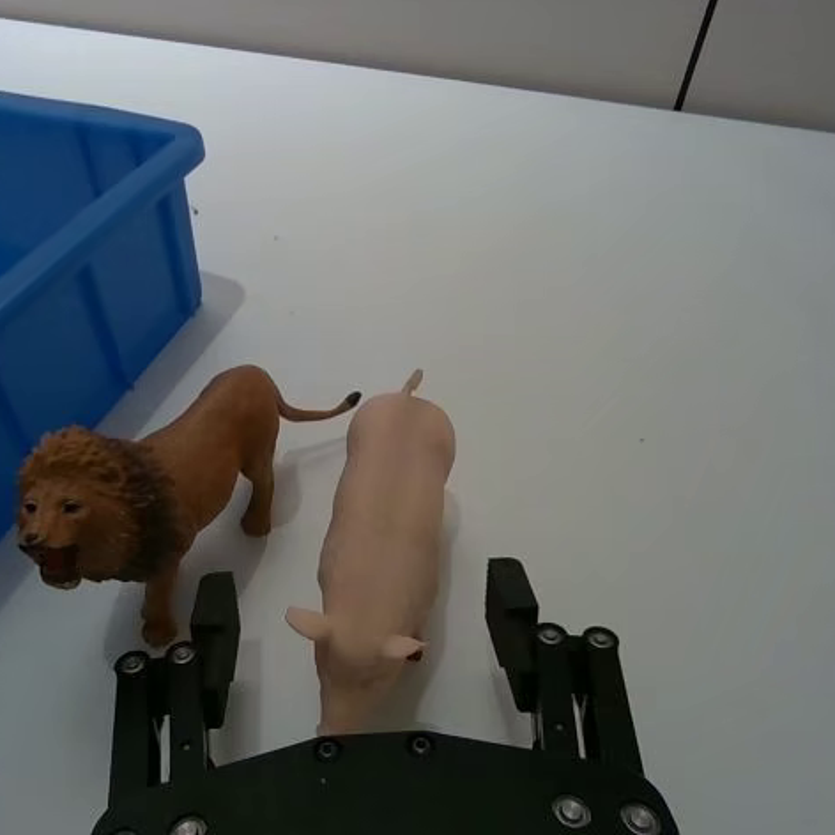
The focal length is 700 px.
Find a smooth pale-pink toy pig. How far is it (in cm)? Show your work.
Pixel: (383, 517)
Edge pixels: (324, 542), (440, 566)
Size in the image = √((440 − 324)² + (566 − 542)²) = 118 px
True size ≈ 3.0 cm
Depth = focal length × true size / size in the image = 700 × 3.0 / 118 = 17.8 cm
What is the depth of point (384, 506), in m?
0.172
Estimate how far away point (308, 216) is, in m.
0.347
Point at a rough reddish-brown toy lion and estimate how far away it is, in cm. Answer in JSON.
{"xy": [176, 482], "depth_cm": 16.1}
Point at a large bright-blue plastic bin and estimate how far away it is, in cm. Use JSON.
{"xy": [9, 117], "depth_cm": 26.9}
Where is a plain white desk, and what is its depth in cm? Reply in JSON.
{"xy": [628, 306], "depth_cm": 29.4}
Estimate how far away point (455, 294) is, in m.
0.300
